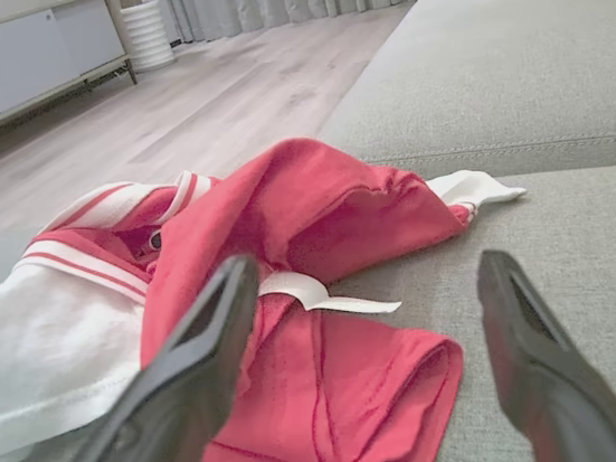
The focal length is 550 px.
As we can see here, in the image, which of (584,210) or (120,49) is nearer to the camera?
(584,210)

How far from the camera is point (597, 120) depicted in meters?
0.494

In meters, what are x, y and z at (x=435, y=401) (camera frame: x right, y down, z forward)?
(0.048, 0.064, 0.205)

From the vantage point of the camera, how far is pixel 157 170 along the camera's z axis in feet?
5.690

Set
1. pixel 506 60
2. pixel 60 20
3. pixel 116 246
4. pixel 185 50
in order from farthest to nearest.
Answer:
pixel 185 50, pixel 60 20, pixel 506 60, pixel 116 246

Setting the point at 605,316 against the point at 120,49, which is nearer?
the point at 605,316

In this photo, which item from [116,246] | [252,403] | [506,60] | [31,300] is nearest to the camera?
[252,403]

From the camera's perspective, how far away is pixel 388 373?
0.702 ft

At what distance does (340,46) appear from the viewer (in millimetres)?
2684

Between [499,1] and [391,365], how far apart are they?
2.936 ft

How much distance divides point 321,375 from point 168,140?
1882mm

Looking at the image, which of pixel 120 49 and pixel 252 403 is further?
pixel 120 49

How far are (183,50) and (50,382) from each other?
368.7 centimetres

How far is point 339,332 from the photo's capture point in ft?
0.777

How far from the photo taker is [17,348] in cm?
24.7

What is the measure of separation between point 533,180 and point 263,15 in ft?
12.018

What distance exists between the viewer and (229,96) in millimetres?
2314

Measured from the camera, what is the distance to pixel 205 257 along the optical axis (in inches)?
8.80

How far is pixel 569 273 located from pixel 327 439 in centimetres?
14.5

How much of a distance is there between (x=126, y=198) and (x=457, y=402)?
19.6 cm

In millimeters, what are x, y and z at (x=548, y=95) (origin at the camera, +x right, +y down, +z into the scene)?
(244, -137, 538)

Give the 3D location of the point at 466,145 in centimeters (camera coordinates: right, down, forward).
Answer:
(15.8, -8.4, 53.5)

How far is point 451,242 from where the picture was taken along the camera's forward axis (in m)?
0.303
